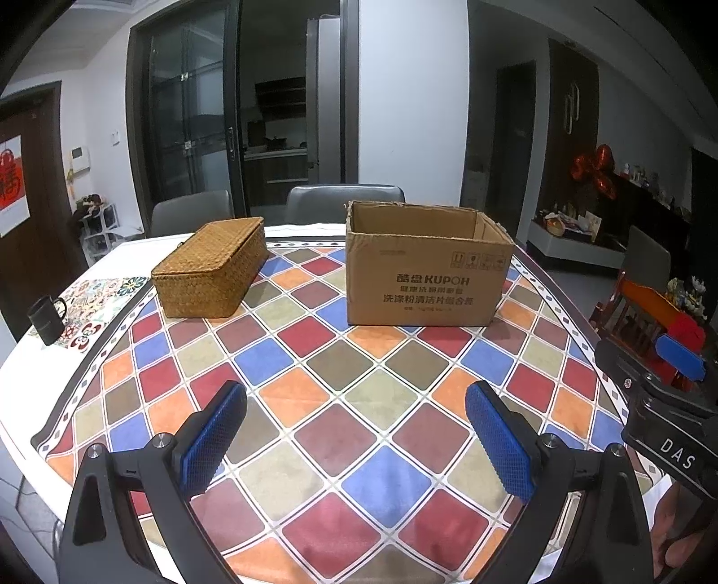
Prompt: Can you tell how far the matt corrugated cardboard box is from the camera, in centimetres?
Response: roughly 35.4 centimeters

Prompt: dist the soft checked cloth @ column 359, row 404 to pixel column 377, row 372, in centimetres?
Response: roughly 5.4 centimeters

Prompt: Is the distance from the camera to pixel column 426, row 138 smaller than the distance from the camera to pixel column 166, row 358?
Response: no

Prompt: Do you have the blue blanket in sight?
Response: no

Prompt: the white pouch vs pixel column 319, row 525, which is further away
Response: not in this picture

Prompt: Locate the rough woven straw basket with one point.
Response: column 211, row 269

